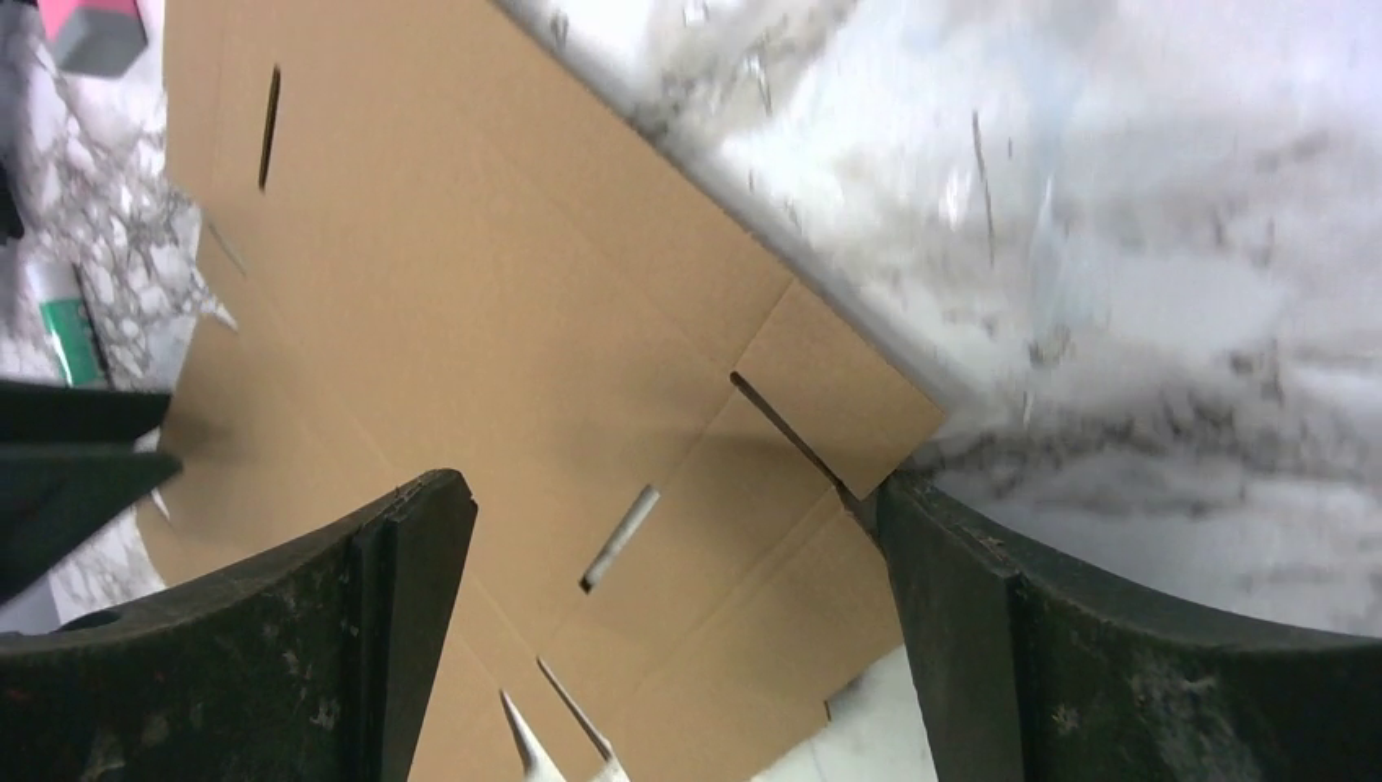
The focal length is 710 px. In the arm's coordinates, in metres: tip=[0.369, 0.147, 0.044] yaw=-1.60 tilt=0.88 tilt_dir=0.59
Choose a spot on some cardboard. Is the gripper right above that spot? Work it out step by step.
Cardboard: pixel (501, 297)
Spot straight below the gripper: (734, 456)
Gap right in the image: about -0.077 m
Gap up in the image: about 0.037 m
Image right, in the arm's axes = (cos(yaw), sin(yaw)) = (cos(-1.60), sin(-1.60)) = (-0.029, -1.000)
Image up, in the arm's axes = (-sin(yaw), cos(yaw)) = (1.000, -0.029)
Move = gap right * image right + gap up * image up = -0.077 * (-0.029, -1.000) + 0.037 * (1.000, -0.029) = (0.039, 0.076) m
New position = tip + move = (0.369, 0.147) + (0.039, 0.076) = (0.408, 0.223) m
Length of the move = sqrt(0.039^2 + 0.076^2) = 0.085 m
Lined up (within 0.02 m)? 0.085 >= 0.02, so no
